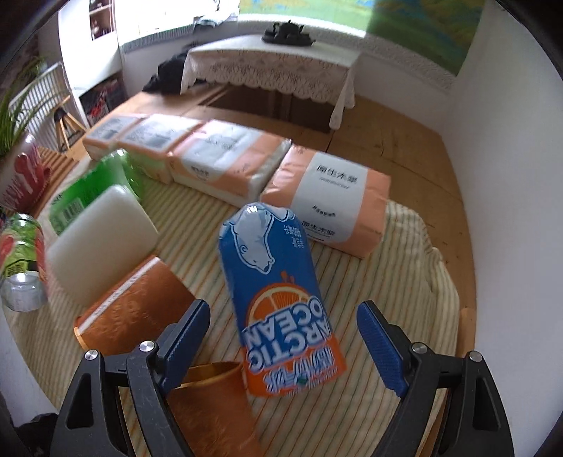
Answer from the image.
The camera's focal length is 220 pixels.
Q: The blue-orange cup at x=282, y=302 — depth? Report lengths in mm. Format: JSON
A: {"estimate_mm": 122}
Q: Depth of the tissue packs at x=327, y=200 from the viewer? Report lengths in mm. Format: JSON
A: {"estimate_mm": 180}
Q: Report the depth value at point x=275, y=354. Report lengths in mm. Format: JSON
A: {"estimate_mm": 109}
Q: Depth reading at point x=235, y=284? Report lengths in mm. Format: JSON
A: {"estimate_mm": 136}
